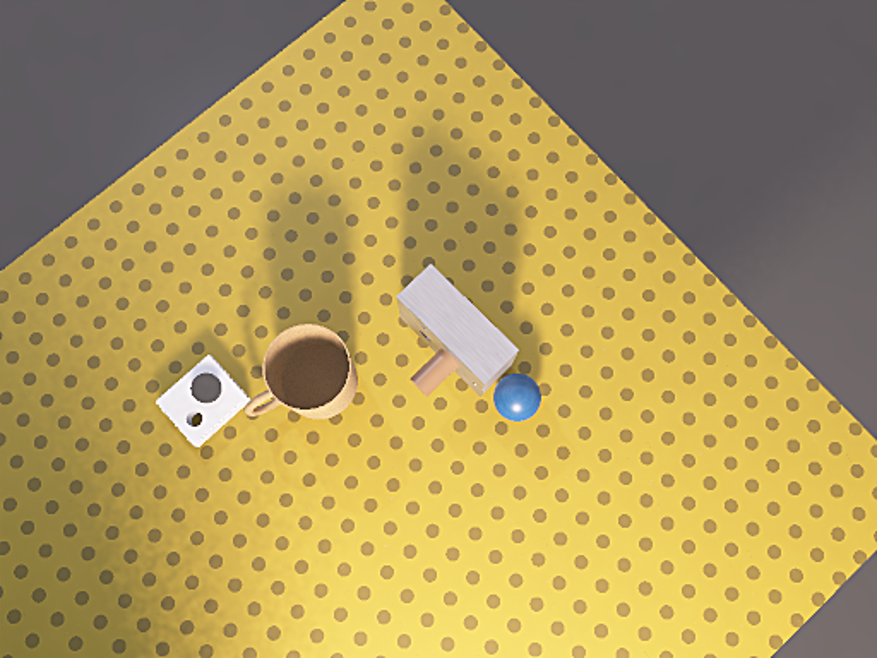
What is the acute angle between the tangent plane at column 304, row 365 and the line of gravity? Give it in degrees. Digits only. 90
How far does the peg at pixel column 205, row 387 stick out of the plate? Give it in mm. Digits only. 8
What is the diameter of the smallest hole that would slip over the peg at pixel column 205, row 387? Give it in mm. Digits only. 36
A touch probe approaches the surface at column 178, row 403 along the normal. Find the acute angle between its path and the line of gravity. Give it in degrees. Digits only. 0
